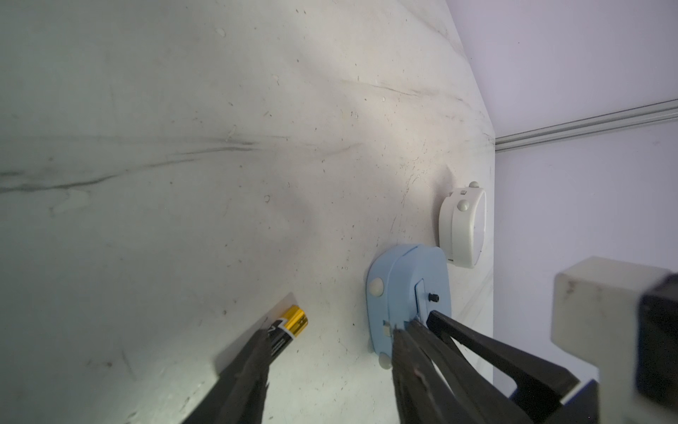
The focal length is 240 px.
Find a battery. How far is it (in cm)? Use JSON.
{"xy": [288, 325], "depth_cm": 13.1}
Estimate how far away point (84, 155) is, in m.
0.085
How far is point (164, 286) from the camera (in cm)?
10.1
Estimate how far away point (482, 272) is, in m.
0.503
